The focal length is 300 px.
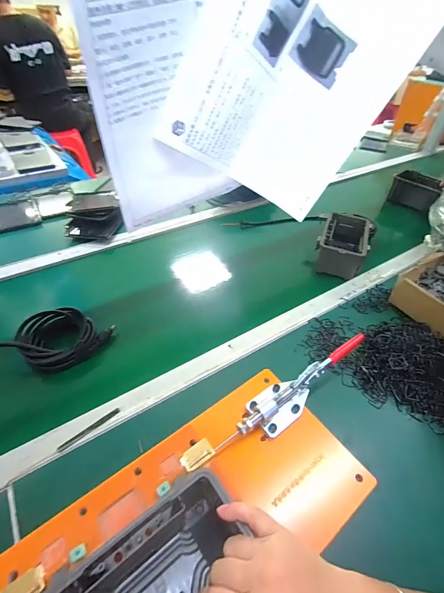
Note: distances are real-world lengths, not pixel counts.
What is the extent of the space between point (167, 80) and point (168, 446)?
349 millimetres

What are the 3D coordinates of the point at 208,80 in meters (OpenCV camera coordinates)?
(-0.011, -0.187, 0.260)

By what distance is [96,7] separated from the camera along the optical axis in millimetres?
180

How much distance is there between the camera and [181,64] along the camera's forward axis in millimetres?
243

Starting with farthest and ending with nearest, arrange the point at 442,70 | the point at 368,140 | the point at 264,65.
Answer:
the point at 368,140, the point at 442,70, the point at 264,65

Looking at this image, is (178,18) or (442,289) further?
(442,289)

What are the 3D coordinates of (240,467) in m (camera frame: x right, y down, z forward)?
(0.021, 0.194, 0.340)

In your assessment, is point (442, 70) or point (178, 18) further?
point (442, 70)

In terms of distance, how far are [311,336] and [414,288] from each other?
0.720 feet

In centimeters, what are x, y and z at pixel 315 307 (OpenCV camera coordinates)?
(19.3, 2.4, 61.9)

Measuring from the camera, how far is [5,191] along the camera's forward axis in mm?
954

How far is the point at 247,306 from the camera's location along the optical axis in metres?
0.919

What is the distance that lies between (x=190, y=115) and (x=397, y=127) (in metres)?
1.556

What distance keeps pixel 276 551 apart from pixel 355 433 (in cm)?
27.3

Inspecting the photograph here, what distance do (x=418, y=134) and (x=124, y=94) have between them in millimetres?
1541

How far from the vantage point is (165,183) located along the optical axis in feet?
1.007

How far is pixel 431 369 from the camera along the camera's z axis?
49.0cm

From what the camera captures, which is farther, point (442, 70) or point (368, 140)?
point (368, 140)

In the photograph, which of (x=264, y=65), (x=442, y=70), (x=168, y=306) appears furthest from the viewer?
(x=442, y=70)

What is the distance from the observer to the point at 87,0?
0.174 m

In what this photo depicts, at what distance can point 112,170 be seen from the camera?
262 mm

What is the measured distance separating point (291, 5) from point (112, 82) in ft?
0.573

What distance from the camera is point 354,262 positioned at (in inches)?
25.94
